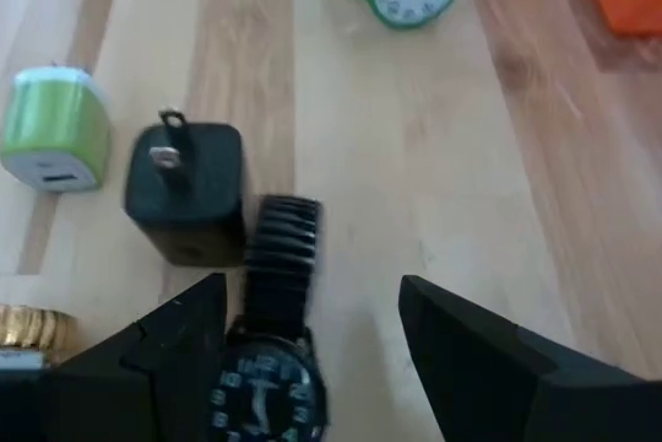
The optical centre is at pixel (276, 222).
### What translation vector, in millimeters, points from the camera to the black watch? Axes: x right, y down, z forward.
[-2, 44, 99]

